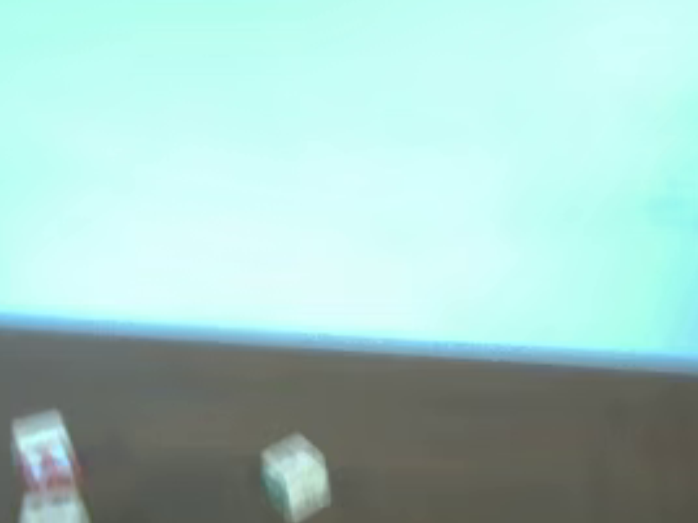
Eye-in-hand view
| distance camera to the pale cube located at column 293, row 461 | 21 in |
